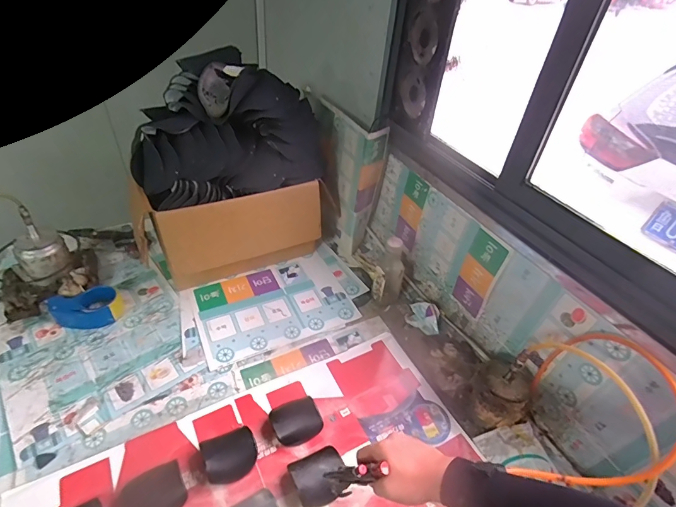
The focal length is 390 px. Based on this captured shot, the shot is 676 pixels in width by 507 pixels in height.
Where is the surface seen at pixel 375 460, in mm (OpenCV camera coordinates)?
(52, 285, 536)

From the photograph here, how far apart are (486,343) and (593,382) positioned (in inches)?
9.95

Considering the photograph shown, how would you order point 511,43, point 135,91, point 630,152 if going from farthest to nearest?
point 630,152 > point 135,91 > point 511,43

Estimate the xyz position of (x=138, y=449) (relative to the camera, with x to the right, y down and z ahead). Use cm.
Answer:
(-37.5, 37.0, 73.4)

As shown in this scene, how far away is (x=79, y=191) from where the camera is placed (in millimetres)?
1746

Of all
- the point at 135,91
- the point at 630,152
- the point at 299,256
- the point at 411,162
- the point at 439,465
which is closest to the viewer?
the point at 439,465

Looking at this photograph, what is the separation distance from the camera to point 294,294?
1.08 m

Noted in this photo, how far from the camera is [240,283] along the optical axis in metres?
1.11

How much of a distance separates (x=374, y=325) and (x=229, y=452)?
463 millimetres

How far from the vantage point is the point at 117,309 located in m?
0.99

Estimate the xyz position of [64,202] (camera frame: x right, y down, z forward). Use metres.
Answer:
(-1.217, -0.228, 1.733)

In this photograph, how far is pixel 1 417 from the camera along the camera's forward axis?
30.38 inches

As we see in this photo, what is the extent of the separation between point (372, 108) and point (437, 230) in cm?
42.7

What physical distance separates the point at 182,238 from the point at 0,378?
18.65 inches

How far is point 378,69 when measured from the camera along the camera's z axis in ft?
3.57

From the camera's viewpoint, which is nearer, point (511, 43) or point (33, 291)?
point (511, 43)

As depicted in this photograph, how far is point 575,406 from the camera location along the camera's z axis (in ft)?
2.49

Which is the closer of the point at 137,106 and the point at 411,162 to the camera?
the point at 411,162

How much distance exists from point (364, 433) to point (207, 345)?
0.42m

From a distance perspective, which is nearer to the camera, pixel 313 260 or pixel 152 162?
pixel 152 162

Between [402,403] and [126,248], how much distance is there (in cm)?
90.7

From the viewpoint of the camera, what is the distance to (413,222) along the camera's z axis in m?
1.08

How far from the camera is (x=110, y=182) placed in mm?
1783
